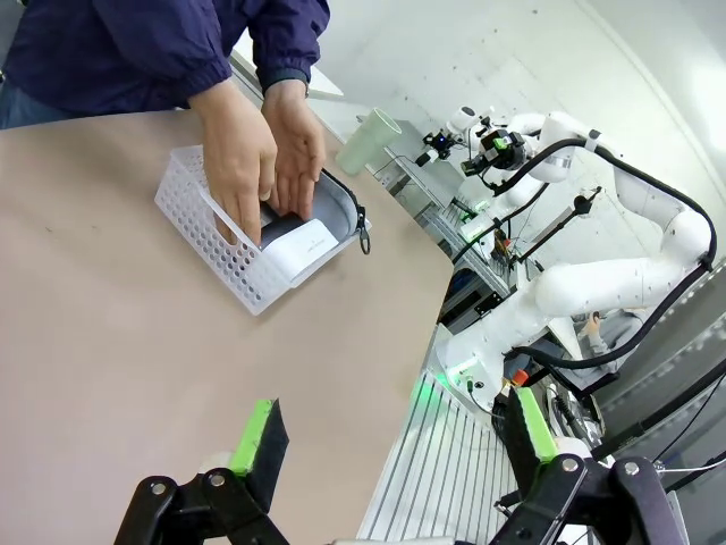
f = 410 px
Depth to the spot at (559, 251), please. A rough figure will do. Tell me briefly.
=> Approximately 2800 millimetres.
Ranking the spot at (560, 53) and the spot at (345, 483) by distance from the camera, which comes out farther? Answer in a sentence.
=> The spot at (560, 53) is further away.
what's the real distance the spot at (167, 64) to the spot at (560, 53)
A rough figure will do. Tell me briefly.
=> About 2937 millimetres apart.
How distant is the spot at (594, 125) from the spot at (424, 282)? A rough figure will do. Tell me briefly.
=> Roughly 2445 millimetres.
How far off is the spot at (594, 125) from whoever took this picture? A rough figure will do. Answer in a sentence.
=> I'd say 2458 millimetres.
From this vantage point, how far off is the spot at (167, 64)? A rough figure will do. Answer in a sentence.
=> It's roughly 337 millimetres from the lens.
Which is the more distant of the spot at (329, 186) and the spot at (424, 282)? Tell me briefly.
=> The spot at (424, 282), I'd say.
